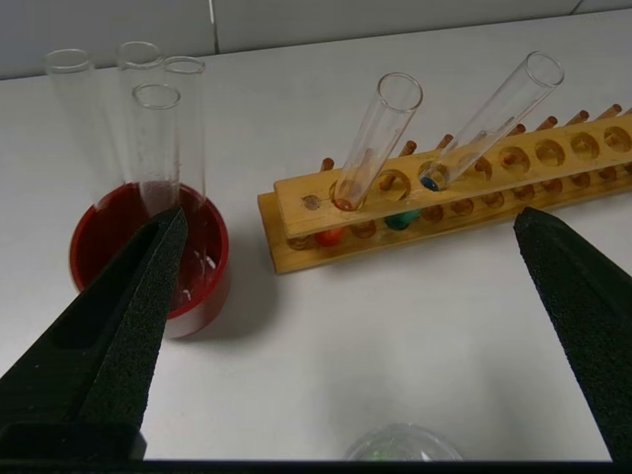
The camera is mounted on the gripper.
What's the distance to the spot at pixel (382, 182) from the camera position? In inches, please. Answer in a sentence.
In camera coordinates, the spot at pixel (382, 182) has a depth of 10.4 in.

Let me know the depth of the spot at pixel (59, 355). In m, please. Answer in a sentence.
Along the camera's viewing axis, the spot at pixel (59, 355) is 0.074 m out.

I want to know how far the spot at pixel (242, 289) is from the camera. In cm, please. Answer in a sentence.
The estimated depth of the spot at pixel (242, 289) from the camera is 31.2 cm.

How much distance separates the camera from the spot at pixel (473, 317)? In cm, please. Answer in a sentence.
The spot at pixel (473, 317) appears at a camera distance of 32.6 cm.

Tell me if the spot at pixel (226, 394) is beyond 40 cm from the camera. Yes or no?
no

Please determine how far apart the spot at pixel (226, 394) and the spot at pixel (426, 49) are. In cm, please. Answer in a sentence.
Measured in 3D, the distance from the spot at pixel (226, 394) to the spot at pixel (426, 49) is 36.7 cm.

